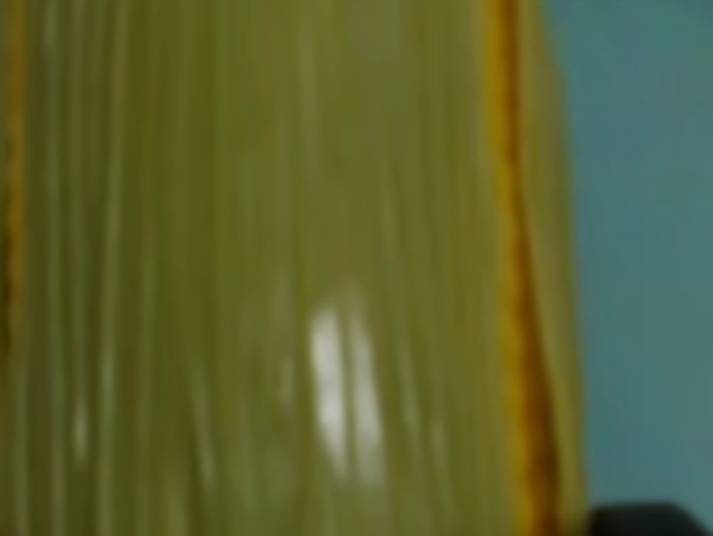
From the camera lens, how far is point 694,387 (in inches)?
7.26

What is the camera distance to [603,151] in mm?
191

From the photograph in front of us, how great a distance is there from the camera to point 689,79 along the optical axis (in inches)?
7.67

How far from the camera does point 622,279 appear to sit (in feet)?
0.614

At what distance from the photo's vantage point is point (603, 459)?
18.1 centimetres

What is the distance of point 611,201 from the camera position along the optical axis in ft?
0.622

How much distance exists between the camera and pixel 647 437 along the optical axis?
0.182 metres
